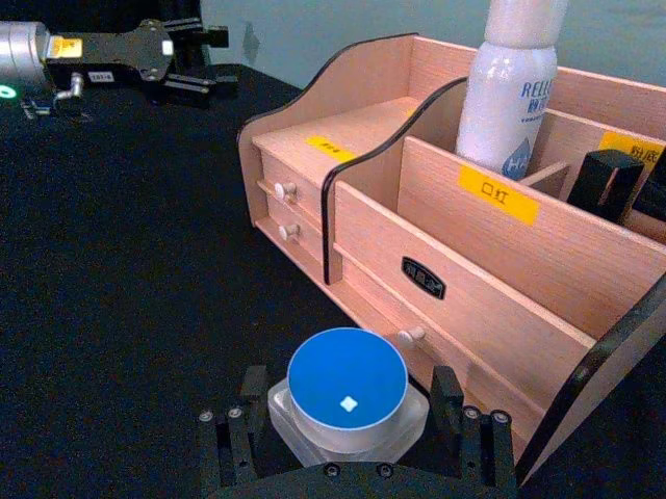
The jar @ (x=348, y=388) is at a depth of 17.7 centimetres.
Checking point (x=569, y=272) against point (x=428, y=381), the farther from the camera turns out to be point (x=428, y=381).
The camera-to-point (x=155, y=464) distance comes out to 20.7 centimetres.
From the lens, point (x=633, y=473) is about 19.9 centimetres away.
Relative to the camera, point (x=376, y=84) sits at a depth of 37.6 centimetres.
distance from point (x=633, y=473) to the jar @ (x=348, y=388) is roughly 15.1 centimetres
